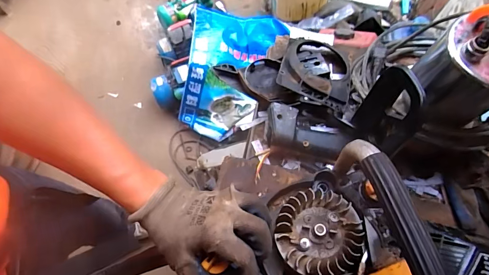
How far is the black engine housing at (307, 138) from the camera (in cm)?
53.2
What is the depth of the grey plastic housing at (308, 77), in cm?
57.0
